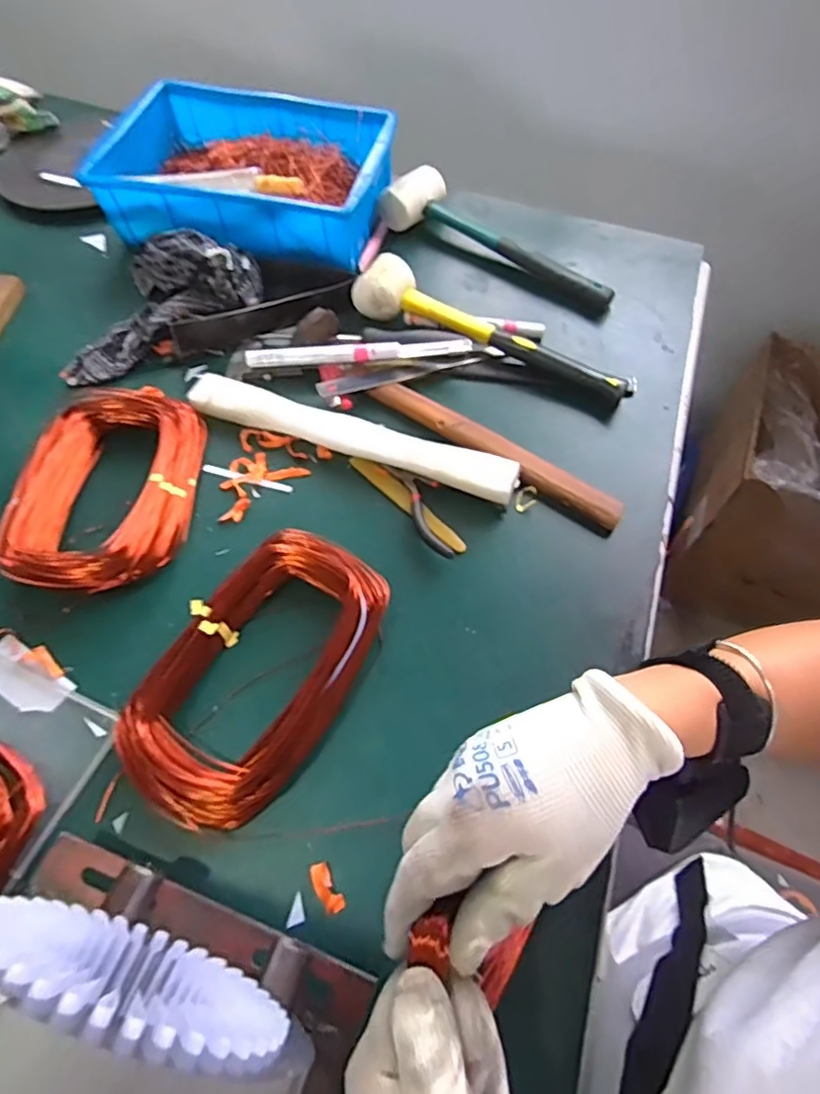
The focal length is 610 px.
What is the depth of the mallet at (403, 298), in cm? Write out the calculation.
Edge pixels: (359, 276), (616, 403)
Real size ≈ 27.8 cm
Apparent size = √((616 − 359)² + (403 − 276)²) = 287 px
Distance = focal length × real size ÷ apparent size = 610 × 27.8 ÷ 287 = 59.1 cm
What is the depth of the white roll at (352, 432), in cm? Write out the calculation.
Edge pixels: (189, 388), (518, 487)
Real size ≈ 29.8 cm
Apparent size = √((518 − 189)² + (487 − 388)²) = 344 px
Distance = focal length × real size ÷ apparent size = 610 × 29.8 ÷ 344 = 52.8 cm
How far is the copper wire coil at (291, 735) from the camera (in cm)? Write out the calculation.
Edge pixels: (340, 547), (162, 813)
Real size ≈ 21.7 cm
Apparent size = √((340 − 162)² + (813 − 547)²) = 320 px
Distance = focal length × real size ÷ apparent size = 610 × 21.7 ÷ 320 = 41.4 cm
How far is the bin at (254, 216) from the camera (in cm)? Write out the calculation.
Edge pixels: (88, 154), (384, 193)
Real size ≈ 33.9 cm
Apparent size = √((384 − 88)² + (193 − 154)²) = 299 px
Distance = focal length × real size ÷ apparent size = 610 × 33.9 ÷ 299 = 69.2 cm
